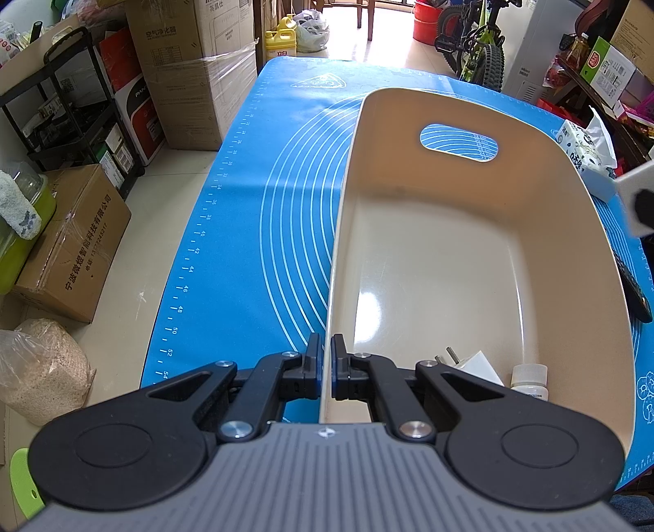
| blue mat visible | Yes. |
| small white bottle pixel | (x=529, y=379) |
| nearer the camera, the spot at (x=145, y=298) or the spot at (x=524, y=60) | The spot at (x=145, y=298). |
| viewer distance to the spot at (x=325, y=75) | 43.4cm. |
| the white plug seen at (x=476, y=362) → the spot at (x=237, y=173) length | 29.7cm. |
